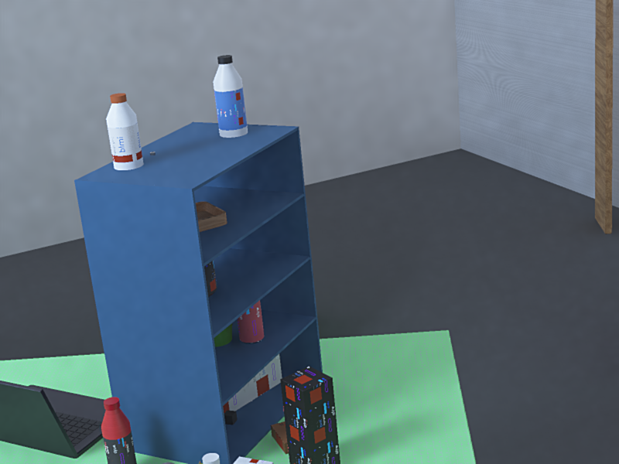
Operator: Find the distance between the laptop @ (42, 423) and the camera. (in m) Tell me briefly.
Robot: 2.19 m from the camera.
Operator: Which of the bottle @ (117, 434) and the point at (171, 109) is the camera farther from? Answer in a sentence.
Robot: The point at (171, 109) is the more distant one.
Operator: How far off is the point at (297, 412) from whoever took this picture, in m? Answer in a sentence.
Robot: It's about 2.05 m away.
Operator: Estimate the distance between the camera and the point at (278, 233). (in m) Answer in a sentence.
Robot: The camera is 2.38 m from the point at (278, 233).
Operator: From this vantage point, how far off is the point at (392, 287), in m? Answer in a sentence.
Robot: Its depth is about 4.75 m.
